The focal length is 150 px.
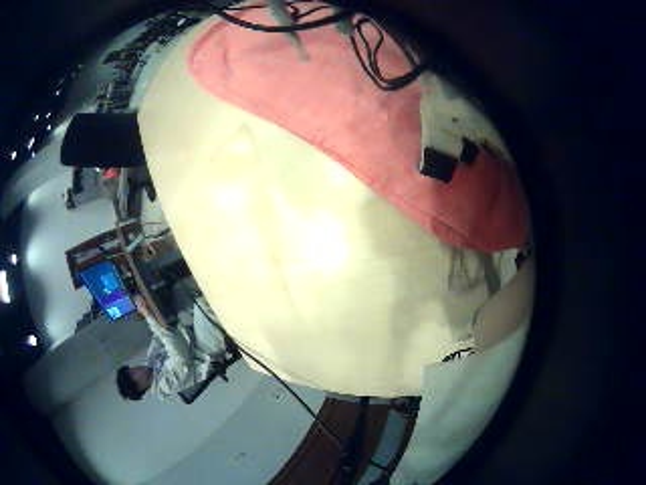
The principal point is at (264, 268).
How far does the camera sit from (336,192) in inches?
3.63

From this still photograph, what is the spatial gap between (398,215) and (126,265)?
5.259ft

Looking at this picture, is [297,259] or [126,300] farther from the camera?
[126,300]

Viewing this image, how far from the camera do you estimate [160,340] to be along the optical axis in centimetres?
102.9

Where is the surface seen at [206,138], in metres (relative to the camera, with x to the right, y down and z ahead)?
(-0.065, -0.149, 0.130)

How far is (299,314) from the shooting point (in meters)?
0.161

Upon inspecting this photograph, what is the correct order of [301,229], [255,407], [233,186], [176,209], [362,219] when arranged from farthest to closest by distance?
[255,407] > [176,209] > [233,186] > [301,229] > [362,219]

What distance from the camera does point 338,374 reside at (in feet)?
0.547

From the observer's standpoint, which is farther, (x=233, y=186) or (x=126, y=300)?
(x=126, y=300)

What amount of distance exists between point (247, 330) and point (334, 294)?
0.176 metres

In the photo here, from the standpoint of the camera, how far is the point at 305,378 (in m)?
0.217

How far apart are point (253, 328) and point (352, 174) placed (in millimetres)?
235

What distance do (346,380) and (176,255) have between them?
3.636 ft

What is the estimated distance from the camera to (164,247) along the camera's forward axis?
6.656 ft

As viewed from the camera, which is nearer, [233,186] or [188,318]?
[233,186]

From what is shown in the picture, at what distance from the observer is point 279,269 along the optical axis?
152 mm

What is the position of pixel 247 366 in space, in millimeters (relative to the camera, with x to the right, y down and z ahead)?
(-223, 1321, 1811)

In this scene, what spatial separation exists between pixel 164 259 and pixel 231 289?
927 millimetres

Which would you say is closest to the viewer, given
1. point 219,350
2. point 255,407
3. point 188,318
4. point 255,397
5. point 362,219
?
point 362,219

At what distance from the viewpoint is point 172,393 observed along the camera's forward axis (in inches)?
28.17

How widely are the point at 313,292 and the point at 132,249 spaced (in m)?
1.006

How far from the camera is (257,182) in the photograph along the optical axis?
0.406 ft

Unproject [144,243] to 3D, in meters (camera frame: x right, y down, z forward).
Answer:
(-2.268, -0.484, 2.380)
